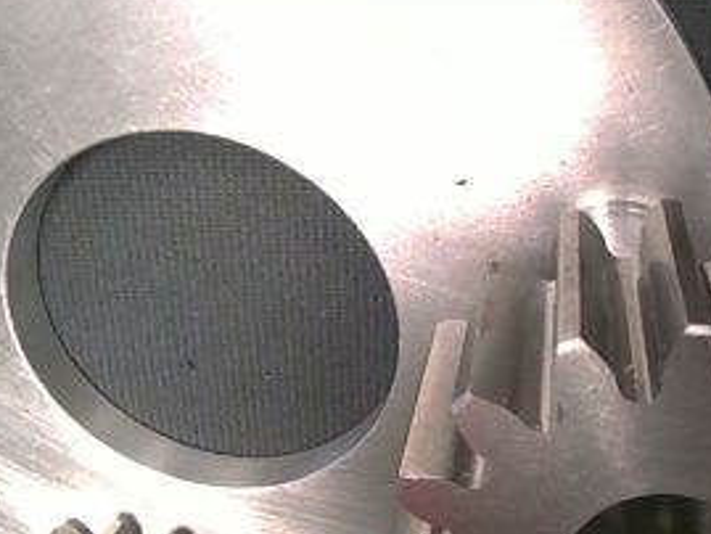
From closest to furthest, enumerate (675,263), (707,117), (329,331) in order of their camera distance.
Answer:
(675,263)
(707,117)
(329,331)

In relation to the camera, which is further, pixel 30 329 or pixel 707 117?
pixel 30 329

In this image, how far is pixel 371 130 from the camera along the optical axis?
0.119 metres

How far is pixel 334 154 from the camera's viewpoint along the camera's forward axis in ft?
0.397

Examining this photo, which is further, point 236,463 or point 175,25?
point 236,463

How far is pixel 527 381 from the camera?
75mm

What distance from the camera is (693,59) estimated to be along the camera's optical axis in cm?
10.8

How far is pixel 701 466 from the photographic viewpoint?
0.226ft

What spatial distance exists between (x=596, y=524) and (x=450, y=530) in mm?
15

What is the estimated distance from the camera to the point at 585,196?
0.116m

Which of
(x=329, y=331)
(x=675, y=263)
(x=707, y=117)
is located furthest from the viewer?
(x=329, y=331)

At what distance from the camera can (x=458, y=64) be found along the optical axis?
0.113 m

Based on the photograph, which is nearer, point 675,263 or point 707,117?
point 675,263

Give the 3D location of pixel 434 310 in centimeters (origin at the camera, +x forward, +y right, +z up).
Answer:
(12.6, 1.0, -0.5)

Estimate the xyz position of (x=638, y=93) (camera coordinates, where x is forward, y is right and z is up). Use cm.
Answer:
(11.0, 3.1, 1.9)

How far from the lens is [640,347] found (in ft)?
0.243

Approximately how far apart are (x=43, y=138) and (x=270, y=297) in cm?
3.3

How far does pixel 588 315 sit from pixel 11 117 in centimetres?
8.1

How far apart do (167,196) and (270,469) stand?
4.0cm

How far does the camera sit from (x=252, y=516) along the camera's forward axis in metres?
0.147

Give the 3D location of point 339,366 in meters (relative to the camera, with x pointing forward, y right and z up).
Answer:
(0.139, -0.002, -0.013)
